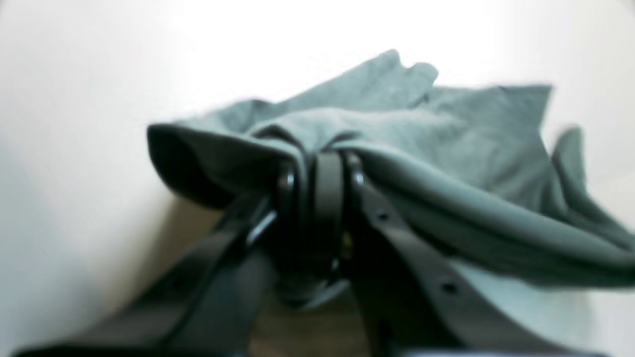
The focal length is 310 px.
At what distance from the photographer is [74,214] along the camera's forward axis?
0.804ft

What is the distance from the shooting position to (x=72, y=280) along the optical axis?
23.6 cm

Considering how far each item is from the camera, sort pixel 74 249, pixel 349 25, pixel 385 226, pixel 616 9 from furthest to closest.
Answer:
pixel 616 9 > pixel 349 25 > pixel 74 249 > pixel 385 226

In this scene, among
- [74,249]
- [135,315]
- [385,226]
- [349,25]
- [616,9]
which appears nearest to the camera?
[135,315]

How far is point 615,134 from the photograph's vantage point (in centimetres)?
46.7

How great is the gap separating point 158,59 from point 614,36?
0.69 meters

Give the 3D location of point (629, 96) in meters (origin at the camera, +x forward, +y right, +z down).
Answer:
(0.497, 0.498, -0.131)

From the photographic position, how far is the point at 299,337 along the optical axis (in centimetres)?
27.9

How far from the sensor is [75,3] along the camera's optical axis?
27.3cm

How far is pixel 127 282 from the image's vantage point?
0.25 meters

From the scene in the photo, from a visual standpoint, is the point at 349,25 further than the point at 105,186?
Yes

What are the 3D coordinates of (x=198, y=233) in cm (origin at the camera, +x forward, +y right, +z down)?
(26.8, -10.5, 4.8)

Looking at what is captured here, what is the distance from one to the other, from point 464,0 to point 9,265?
1.830 ft

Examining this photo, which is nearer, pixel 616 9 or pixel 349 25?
pixel 349 25

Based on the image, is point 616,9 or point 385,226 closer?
point 385,226

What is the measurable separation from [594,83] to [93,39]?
65.3cm

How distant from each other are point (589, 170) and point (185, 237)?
20.55 inches

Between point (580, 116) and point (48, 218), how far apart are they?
640 millimetres

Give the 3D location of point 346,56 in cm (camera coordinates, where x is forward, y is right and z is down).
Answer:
(34.7, 3.2, -13.4)

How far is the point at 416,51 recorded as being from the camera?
14.81 inches

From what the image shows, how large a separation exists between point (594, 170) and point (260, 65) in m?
0.47

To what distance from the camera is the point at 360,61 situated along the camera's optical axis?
34.9 centimetres

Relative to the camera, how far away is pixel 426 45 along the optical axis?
0.38m
